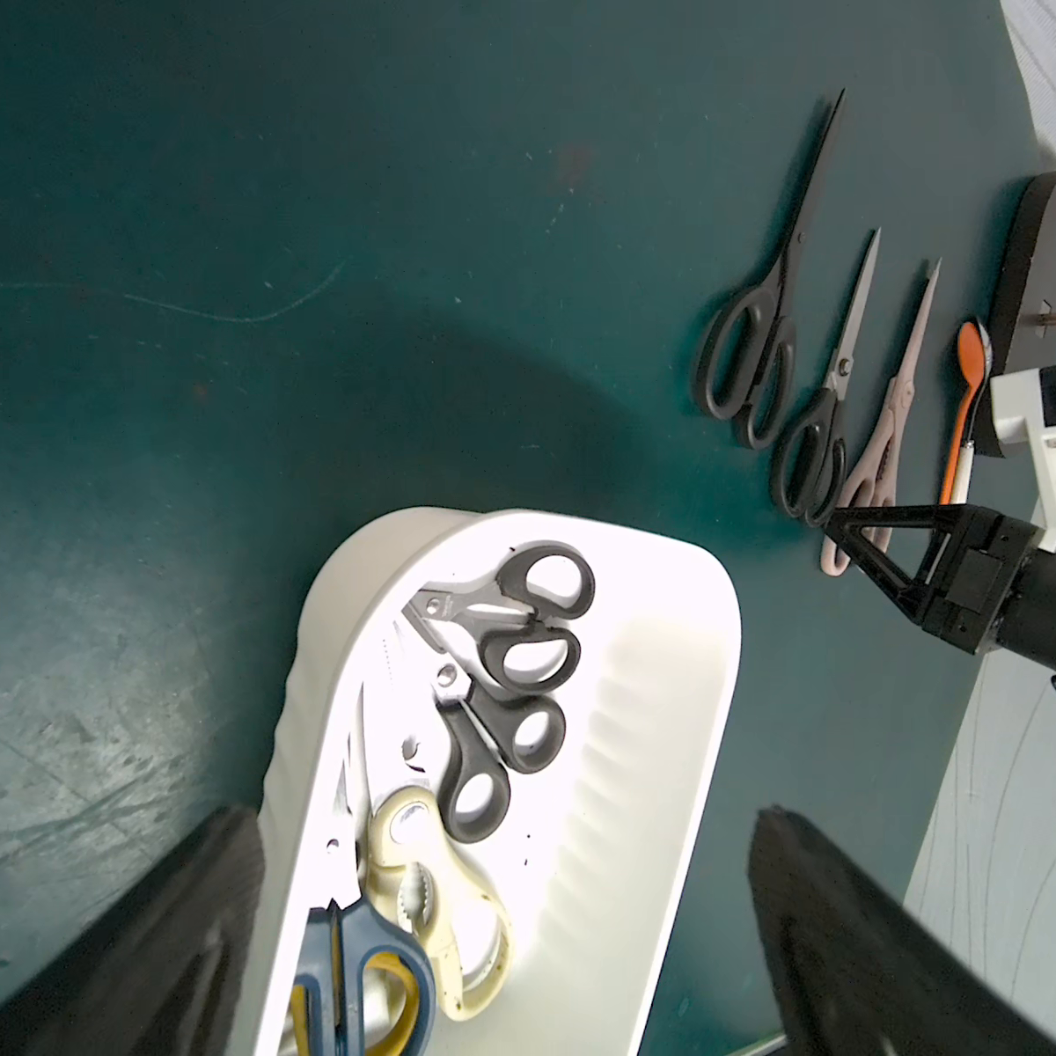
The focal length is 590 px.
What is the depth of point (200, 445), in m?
0.165
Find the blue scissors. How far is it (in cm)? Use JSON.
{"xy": [355, 940], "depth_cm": 19.2}
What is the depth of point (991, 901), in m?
0.646
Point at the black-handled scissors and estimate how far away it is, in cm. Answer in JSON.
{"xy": [807, 467], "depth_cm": 34.2}
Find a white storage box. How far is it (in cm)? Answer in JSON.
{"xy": [590, 848], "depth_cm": 25.9}
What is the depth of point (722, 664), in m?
0.221
